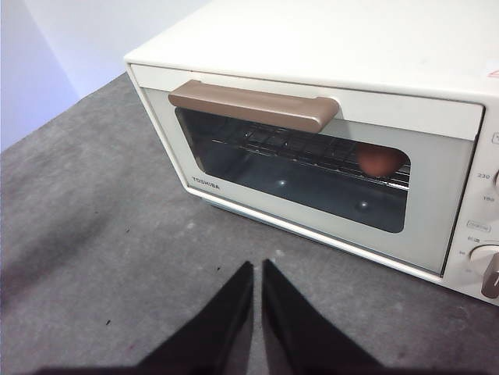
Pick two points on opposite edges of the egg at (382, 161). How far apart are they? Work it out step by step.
Real span ≈ 3.2 cm
Endpoints: (357, 157), (402, 165)
Span in the image = √((402 - 357)² + (165 - 157)²) = 46 px
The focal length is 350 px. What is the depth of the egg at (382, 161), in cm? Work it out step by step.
Depth = focal length × real span / span in the image = 350 × 3.2 / 46 = 24.3 cm
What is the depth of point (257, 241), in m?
0.396
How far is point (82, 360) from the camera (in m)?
0.335
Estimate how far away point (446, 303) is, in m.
0.304
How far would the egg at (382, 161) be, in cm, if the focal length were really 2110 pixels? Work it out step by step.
Depth = focal length × real span / span in the image = 2110 × 3.2 / 46 = 146.8 cm
